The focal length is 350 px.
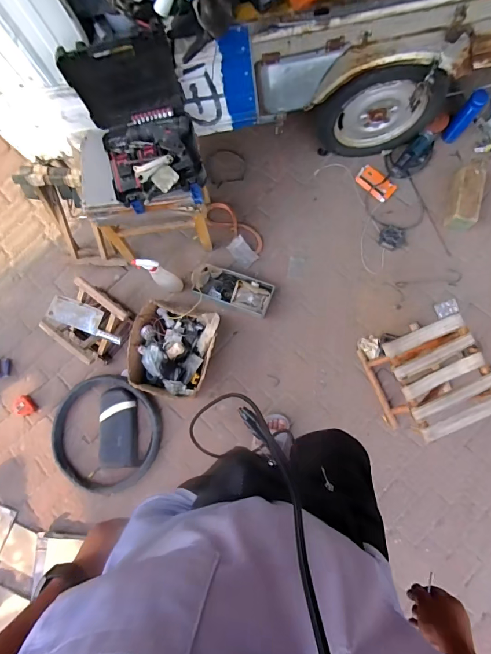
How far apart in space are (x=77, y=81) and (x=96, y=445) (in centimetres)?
116.7

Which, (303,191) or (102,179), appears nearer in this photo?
(102,179)

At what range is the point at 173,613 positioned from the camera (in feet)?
0.598

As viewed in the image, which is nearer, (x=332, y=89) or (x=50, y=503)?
(x=332, y=89)

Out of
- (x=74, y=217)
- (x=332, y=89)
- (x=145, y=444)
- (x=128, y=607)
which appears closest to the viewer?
(x=128, y=607)

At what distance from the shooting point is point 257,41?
35.42 inches

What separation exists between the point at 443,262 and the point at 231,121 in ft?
3.094

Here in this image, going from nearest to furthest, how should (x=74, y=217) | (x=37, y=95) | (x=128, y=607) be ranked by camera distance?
(x=128, y=607), (x=37, y=95), (x=74, y=217)

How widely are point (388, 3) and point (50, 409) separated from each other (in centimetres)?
165.6

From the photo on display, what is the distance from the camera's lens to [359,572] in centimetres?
26.7

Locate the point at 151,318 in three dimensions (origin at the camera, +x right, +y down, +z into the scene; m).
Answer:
(-0.353, -0.034, 1.331)

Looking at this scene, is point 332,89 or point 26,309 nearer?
point 332,89

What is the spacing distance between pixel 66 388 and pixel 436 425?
132.7 centimetres

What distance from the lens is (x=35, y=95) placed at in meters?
0.966

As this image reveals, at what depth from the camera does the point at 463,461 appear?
1.276 meters

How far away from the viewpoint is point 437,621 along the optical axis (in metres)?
0.501

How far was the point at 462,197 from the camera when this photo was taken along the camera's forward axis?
131.4cm

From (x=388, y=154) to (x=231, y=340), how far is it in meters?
0.978

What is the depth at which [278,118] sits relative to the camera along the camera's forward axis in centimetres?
116.3

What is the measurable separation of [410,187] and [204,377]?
1.101 metres

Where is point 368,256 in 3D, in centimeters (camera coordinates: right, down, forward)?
(48.3, -27.9, 139.4)

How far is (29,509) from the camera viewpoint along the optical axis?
1.333m

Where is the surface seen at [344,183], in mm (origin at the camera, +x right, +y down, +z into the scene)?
(396, -575, 1423)
